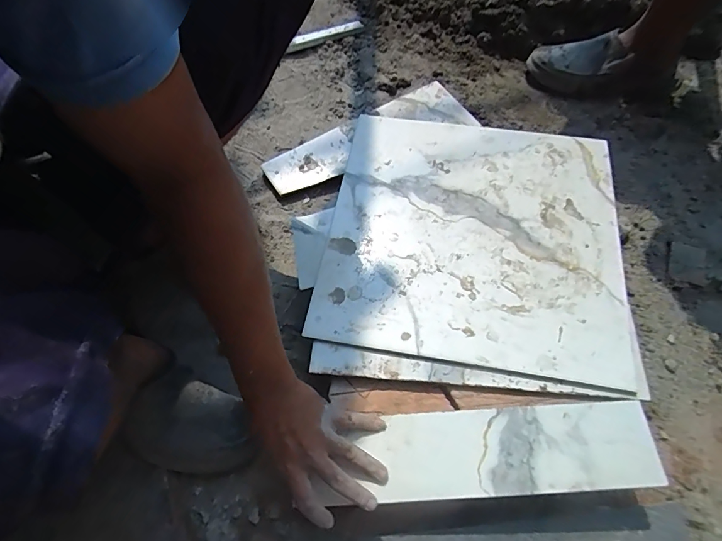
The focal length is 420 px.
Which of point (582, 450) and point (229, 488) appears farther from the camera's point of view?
point (229, 488)

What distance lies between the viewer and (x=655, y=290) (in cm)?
65.4

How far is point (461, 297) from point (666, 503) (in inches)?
13.70

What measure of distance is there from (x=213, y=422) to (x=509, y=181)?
53.1cm

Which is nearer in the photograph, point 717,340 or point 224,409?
point 224,409

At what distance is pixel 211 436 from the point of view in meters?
0.513

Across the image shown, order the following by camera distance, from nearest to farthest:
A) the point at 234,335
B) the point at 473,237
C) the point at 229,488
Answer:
the point at 234,335 → the point at 229,488 → the point at 473,237

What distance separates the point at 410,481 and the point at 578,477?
0.593 ft

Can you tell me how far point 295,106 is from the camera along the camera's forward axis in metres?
0.871

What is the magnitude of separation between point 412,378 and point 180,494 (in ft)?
1.018

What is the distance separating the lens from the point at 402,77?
92.9 cm

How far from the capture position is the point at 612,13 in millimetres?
844

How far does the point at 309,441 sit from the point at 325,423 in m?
0.025

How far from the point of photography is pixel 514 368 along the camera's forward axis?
0.507 meters

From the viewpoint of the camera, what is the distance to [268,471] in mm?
526

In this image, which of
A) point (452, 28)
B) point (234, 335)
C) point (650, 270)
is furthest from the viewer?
point (452, 28)

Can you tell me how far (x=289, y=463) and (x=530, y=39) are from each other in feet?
3.115

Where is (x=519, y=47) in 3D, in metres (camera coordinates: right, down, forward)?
(0.343, -0.483, 0.915)

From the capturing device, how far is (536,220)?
1.980ft

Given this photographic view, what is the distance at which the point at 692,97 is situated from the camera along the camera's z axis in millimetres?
829

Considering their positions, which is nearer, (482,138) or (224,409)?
(224,409)

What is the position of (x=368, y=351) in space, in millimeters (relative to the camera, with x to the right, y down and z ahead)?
(9, 101, 525)

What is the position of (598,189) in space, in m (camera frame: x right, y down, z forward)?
(0.356, -0.122, 0.633)
